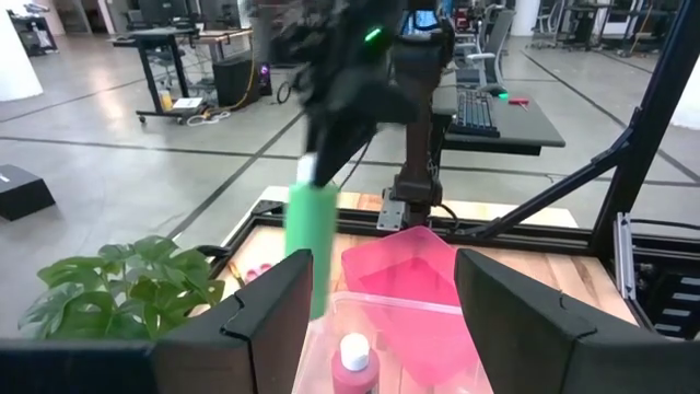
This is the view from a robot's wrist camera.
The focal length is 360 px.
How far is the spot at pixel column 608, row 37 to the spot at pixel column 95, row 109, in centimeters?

The estimated distance from the spot at pixel column 95, row 109 to the spot at pixel column 608, row 37 is 813 cm.

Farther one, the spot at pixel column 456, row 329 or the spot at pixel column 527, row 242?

Of the spot at pixel column 456, row 329 and the spot at pixel column 527, row 242, the more distant from the viewpoint is the spot at pixel column 527, row 242.

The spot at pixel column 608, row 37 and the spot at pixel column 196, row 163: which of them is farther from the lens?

From the camera's viewpoint, the farther of the spot at pixel column 608, row 37 and the spot at pixel column 196, row 163 is the spot at pixel column 608, row 37.

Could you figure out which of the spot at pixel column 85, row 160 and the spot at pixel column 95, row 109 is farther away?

Comparing the spot at pixel column 85, row 160 with the spot at pixel column 95, row 109, the object at greater depth is the spot at pixel column 95, row 109.

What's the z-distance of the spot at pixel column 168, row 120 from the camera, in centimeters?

The z-distance from the camera to the spot at pixel column 168, row 120 is 426 cm.

